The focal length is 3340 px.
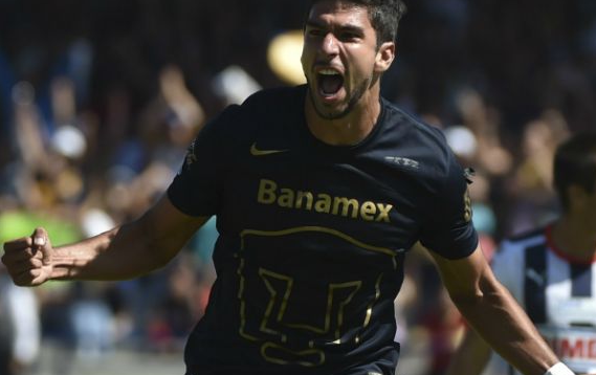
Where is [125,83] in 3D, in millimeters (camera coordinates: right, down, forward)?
(-1841, -1110, 35640)

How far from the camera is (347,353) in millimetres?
11911

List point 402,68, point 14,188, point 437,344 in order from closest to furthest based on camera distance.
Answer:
point 437,344 < point 14,188 < point 402,68

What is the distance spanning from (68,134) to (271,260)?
20.5 metres

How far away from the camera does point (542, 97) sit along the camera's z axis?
35271 millimetres

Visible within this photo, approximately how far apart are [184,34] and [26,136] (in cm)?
582

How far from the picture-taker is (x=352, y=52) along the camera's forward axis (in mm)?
11563

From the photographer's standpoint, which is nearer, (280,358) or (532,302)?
(280,358)

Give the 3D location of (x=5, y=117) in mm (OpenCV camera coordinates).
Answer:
(-2903, -692, 33239)

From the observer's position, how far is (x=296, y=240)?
1180 cm

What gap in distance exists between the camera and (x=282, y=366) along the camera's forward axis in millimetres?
11803

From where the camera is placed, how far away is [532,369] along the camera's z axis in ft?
40.6

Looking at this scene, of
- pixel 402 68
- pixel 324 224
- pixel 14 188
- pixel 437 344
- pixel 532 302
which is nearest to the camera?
pixel 324 224

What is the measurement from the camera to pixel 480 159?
3123cm

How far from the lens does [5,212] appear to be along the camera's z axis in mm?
28999

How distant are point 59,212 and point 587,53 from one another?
962cm

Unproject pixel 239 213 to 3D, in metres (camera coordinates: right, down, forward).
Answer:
(-0.21, 0.09, 11.92)

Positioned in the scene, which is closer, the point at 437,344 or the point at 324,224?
the point at 324,224

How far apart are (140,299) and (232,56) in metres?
8.17

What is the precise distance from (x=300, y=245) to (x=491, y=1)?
26902 mm

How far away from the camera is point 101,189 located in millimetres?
30230

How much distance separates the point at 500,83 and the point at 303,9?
2829 millimetres

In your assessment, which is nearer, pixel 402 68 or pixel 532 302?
pixel 532 302
